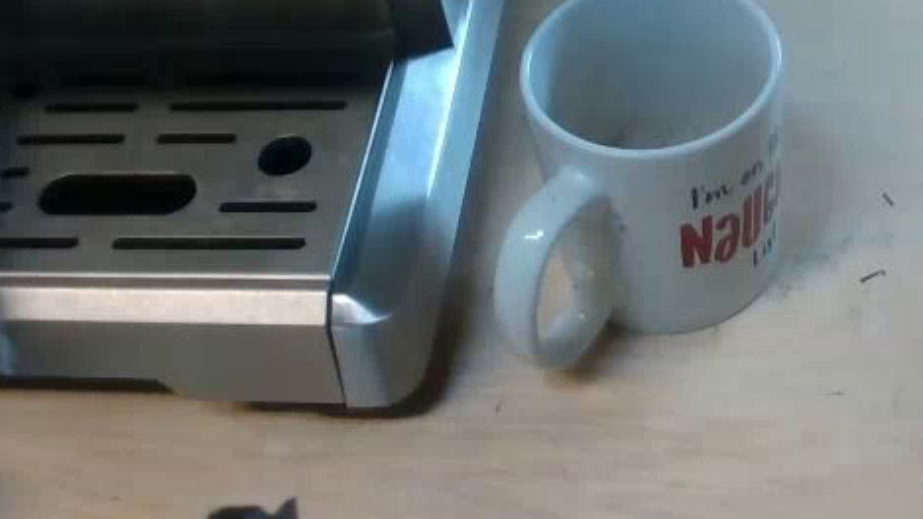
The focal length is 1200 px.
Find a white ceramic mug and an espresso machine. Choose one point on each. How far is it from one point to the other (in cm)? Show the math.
White ceramic mug: at (656, 69), depth ≈ 42.7 cm
Espresso machine: at (223, 10), depth ≈ 45.2 cm
Offset across the image ≈ 16.3 cm
Depth offset = 45.2 - 42.7 = 2.5 cm
Distance = sqrt(offset across the image^2 + depth offset^2) = sqrt(16.3^2 + 2.5^2) = 16.5 cm
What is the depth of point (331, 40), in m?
0.456
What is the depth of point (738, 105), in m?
0.415
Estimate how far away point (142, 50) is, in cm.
46.6
